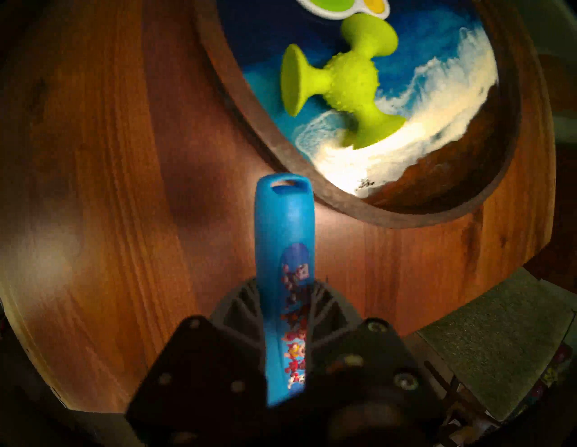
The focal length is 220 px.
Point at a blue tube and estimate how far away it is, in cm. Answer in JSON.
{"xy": [283, 234], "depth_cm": 9.9}
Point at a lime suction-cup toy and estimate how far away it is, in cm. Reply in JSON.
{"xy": [343, 81], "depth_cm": 15.4}
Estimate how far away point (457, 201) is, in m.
0.227
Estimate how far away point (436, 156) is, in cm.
23.6
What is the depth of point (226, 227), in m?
0.207
